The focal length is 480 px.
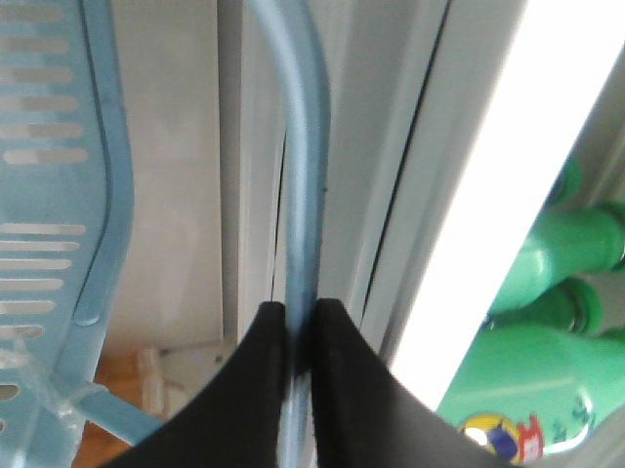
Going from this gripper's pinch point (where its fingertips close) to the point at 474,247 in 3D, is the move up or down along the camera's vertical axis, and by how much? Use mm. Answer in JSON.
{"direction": "up", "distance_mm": 23}

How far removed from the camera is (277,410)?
71 millimetres

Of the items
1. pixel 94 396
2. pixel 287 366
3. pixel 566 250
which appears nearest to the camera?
pixel 287 366

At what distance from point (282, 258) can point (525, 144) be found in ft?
0.563

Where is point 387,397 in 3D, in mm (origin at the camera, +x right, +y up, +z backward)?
(13, -28, -76)

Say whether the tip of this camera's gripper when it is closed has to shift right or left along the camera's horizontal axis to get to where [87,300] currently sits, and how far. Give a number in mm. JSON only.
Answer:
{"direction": "left", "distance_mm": 92}

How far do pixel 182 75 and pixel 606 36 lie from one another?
0.345 metres

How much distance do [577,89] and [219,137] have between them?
0.368 meters

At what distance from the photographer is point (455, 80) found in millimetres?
100

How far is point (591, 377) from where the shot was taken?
0.751 feet

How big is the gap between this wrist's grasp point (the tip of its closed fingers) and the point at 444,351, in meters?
0.042

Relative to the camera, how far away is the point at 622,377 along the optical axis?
238 mm

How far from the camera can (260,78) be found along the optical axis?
246 mm

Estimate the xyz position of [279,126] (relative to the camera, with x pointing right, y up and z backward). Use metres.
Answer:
(-0.010, 0.043, -0.227)

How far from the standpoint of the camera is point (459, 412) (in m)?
0.207

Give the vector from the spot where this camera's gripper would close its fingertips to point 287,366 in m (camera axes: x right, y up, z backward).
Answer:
(-0.003, -0.002, 0.016)

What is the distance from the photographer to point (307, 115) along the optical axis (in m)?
0.098

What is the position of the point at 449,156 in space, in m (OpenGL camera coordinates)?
(0.032, 0.013, -0.105)

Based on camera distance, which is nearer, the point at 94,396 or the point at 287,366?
the point at 287,366

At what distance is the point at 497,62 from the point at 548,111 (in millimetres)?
16

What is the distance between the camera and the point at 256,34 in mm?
242

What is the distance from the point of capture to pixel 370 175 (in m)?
0.133

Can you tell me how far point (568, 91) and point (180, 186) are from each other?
0.398m

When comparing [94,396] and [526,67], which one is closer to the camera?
[526,67]

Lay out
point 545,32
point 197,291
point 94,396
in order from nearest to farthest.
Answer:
point 545,32, point 94,396, point 197,291

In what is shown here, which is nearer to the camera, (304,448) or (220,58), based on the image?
(304,448)
